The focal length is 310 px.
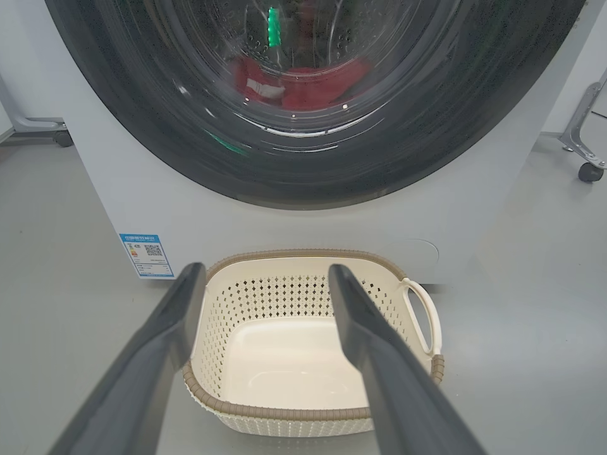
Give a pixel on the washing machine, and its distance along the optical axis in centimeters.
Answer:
[222, 221], 45.7 centimeters

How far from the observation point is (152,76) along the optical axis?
1.039ft

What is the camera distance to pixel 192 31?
329 mm

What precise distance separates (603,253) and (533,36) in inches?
24.65

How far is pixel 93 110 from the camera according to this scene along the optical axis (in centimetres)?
34.4

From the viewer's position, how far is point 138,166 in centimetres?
39.4

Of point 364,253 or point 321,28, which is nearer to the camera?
point 321,28

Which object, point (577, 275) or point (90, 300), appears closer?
point (90, 300)

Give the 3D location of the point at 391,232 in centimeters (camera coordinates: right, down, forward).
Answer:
(13.1, 0.9, 48.0)

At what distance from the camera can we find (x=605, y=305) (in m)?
0.58

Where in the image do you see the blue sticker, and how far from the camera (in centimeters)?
(146, 254), 50.3 centimeters

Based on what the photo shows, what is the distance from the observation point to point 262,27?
0.36m

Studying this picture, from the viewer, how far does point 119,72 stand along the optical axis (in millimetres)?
304

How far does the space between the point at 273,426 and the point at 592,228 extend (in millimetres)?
860

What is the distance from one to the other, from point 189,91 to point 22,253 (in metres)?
0.53

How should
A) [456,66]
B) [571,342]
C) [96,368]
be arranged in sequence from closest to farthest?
1. [456,66]
2. [96,368]
3. [571,342]

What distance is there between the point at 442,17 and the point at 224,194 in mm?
304

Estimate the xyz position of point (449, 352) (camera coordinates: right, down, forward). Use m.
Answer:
(0.227, 0.195, 0.490)

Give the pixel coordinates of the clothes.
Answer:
[310, 88]

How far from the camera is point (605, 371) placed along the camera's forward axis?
1.588ft
